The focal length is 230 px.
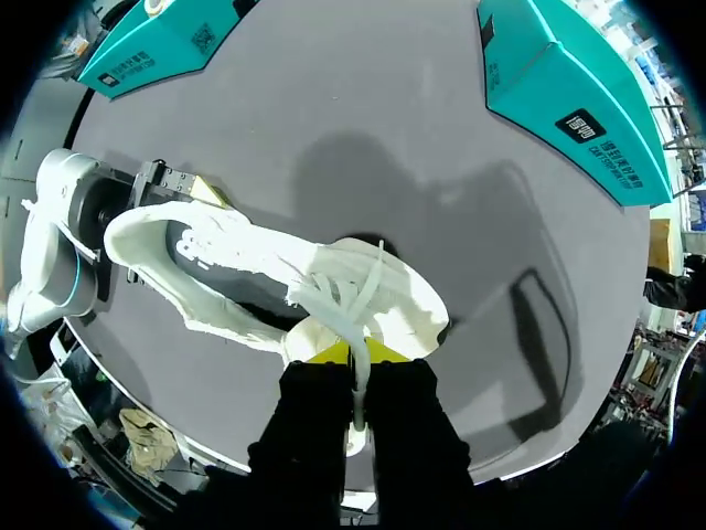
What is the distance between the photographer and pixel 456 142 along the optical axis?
0.701 feet

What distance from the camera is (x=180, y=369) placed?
0.230 meters

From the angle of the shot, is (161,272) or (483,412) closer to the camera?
(161,272)

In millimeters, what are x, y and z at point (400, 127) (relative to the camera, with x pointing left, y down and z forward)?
(-44, -130, 213)

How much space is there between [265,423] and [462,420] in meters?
0.262

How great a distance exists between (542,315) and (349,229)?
0.263m

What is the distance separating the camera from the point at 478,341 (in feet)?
0.734

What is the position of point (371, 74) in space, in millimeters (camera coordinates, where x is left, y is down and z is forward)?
(-15, -206, 210)

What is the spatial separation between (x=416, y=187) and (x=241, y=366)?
0.906ft

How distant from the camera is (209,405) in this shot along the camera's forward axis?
233 millimetres

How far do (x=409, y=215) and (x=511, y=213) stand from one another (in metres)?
0.120

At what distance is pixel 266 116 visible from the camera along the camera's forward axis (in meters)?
0.213

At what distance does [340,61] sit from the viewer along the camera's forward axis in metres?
0.209

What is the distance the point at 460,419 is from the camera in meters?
0.230

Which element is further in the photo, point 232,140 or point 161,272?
point 232,140

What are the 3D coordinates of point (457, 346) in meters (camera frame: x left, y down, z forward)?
(-0.108, 0.100, 0.224)

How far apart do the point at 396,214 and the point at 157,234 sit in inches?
9.40

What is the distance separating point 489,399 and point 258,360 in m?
0.293

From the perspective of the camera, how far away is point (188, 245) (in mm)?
176

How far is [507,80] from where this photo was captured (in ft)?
0.505

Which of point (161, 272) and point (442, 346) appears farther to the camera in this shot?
point (442, 346)
